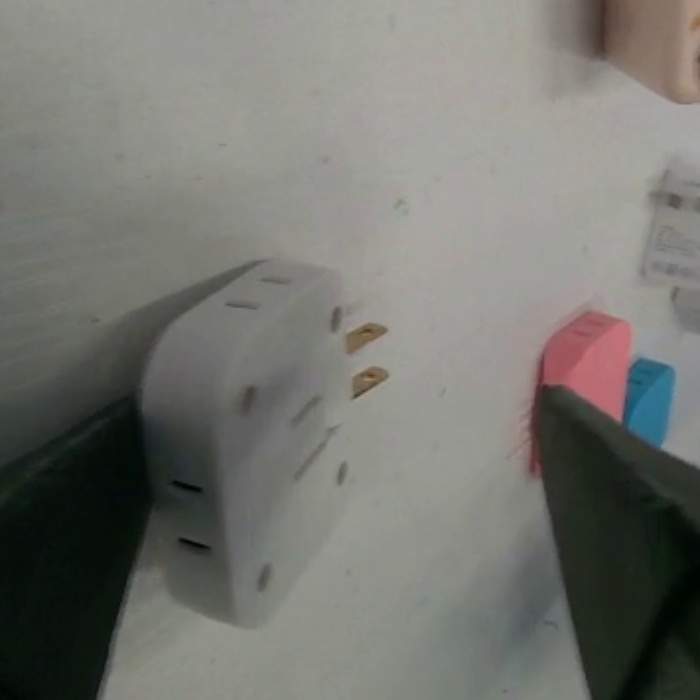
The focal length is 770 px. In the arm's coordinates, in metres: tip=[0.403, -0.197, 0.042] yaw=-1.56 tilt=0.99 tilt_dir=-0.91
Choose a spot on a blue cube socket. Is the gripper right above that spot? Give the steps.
Blue cube socket: at (649, 381)
Going straight down, the gripper lands at: (305, 379)
Offset right in the image ≈ 0.246 m
Offset up in the image ≈ -0.098 m
Image right, in the arm's axes = (cos(yaw), sin(yaw)) = (cos(-1.56), sin(-1.56)) = (0.011, -1.000)
Image up, in the arm's axes = (-sin(yaw), cos(yaw)) = (1.000, 0.011)
Move = offset right × image right + offset up × image up = 0.246 × (0.011, -1.000) + (-0.098) × (1.000, 0.011) = (-0.095, -0.247) m
Target = tip + move = (0.403, -0.197) + (-0.095, -0.247) = (0.308, -0.444) m
Length of the move = √((-0.095)² + (-0.247)²) = 0.265 m
Lined up (within 0.02 m)? 0.265 ≥ 0.02, so no
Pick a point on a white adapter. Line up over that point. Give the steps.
White adapter: at (247, 385)
Going straight down, the gripper lands at: (305, 379)
Offset right in the image ≈ -0.019 m
Offset up in the image ≈ 0.007 m
Image right, in the arm's axes = (cos(yaw), sin(yaw)) = (cos(-1.56), sin(-1.56)) = (0.011, -1.000)
Image up, in the arm's axes = (-sin(yaw), cos(yaw)) = (1.000, 0.011)
Move = offset right × image right + offset up × image up = -0.019 × (0.011, -1.000) + 0.007 × (1.000, 0.011) = (0.007, 0.019) m
Target = tip + move = (0.403, -0.197) + (0.007, 0.019) = (0.410, -0.178) m
Length of the move = √(0.007² + 0.019²) = 0.02025 m
Lined up before moving (within 0.02 m)? 0.02025 ≥ 0.02, so no
